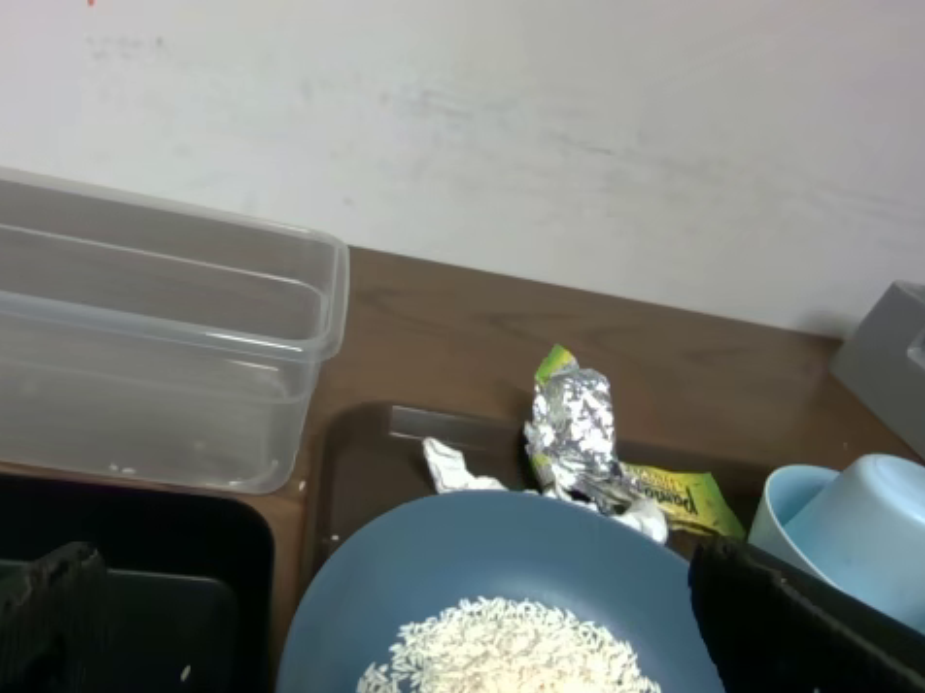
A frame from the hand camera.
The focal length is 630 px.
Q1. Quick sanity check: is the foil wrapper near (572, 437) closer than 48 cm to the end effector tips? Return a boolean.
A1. true

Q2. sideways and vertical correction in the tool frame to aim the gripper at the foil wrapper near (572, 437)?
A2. right: 10.0 cm, down: 13.2 cm

